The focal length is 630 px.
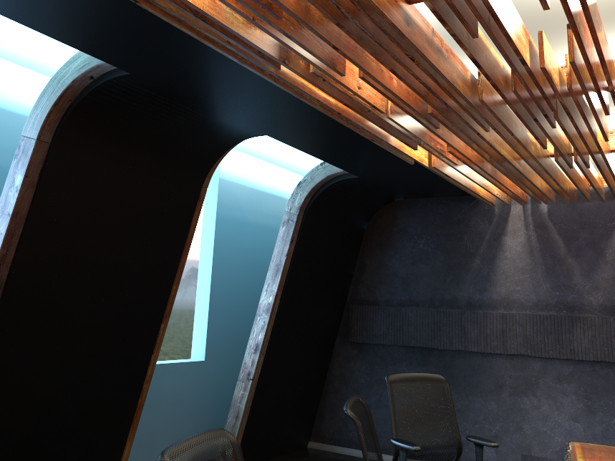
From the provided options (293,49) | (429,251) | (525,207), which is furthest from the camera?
(429,251)

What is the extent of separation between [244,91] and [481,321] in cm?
450

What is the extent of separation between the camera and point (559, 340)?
692 centimetres

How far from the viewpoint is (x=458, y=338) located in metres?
7.45

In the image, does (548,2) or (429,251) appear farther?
(429,251)

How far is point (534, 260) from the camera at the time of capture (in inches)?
281

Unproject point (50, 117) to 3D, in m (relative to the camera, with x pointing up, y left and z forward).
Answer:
(0.73, 1.67, 3.99)

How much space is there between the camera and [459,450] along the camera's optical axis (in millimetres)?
5001

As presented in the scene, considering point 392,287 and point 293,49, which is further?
point 392,287

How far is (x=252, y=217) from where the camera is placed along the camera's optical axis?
8123mm

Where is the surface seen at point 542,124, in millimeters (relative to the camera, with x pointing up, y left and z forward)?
(696, -1551, 4124)

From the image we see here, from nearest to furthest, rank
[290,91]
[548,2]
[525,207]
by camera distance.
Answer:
[548,2] < [290,91] < [525,207]

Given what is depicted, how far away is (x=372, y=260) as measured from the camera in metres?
8.11

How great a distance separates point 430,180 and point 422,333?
6.54 ft

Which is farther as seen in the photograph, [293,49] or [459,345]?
[459,345]

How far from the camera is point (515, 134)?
4372 mm

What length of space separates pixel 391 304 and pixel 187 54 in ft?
16.9

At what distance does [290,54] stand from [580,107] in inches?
71.3

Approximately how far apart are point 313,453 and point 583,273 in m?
3.77

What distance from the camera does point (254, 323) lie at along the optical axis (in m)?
6.91

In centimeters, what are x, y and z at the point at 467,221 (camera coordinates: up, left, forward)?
(11, -190, 756)

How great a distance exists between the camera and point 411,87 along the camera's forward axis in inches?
137

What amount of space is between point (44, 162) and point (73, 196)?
334mm
